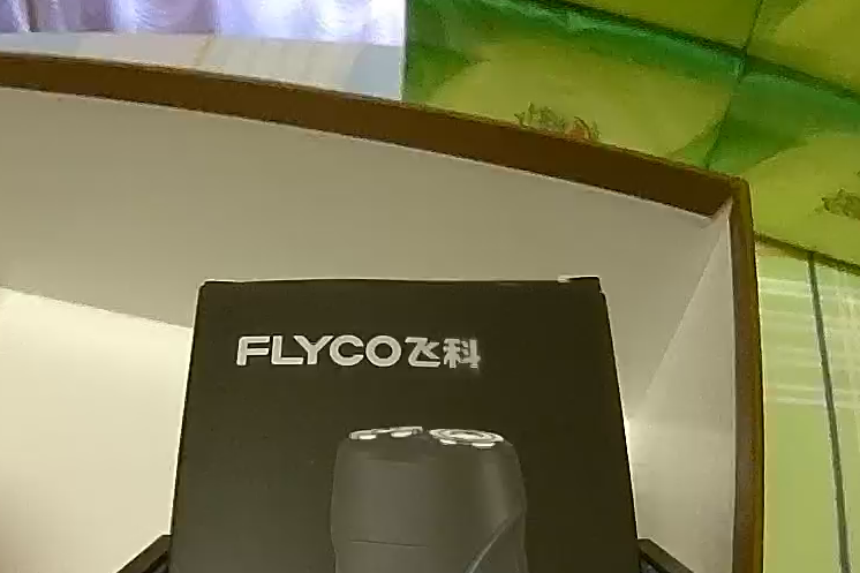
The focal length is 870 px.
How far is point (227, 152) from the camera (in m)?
0.23
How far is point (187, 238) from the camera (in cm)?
26.4
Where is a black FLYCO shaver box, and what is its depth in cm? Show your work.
Position in the image: (405, 544)
Edges: (172, 540), (634, 532)
Size in the image = √((634 - 172)² + (540 - 532)²) = 462 px
Physical size ≈ 6.7 cm
Distance = focal length · physical size / size in the image = 870 · 6.7 / 462 = 12.6 cm
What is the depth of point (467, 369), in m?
0.13
